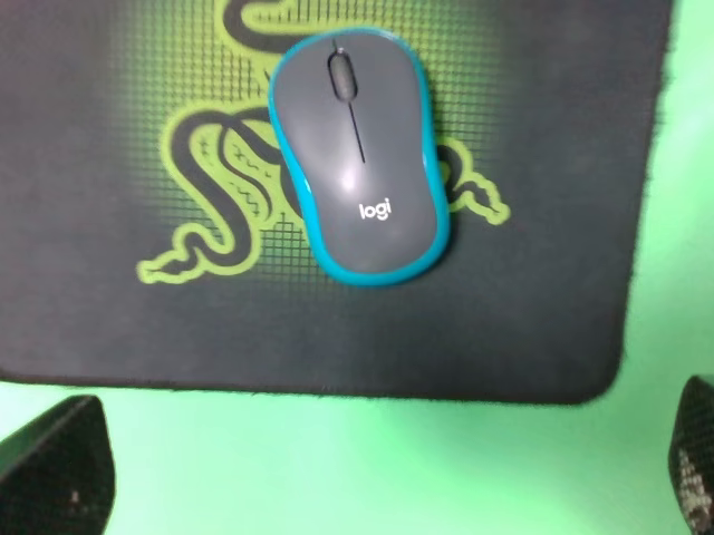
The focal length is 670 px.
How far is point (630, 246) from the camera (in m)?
0.282
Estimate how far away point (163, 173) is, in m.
0.268
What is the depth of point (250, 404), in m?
0.291
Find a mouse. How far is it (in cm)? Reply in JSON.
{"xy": [348, 94], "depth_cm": 23.5}
